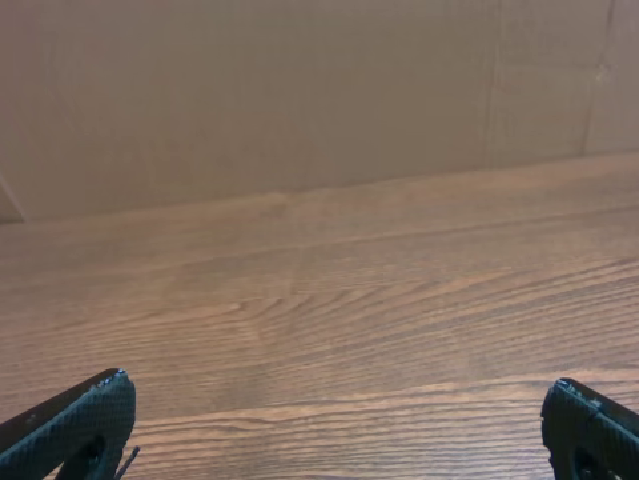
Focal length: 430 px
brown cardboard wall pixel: (316, 94)
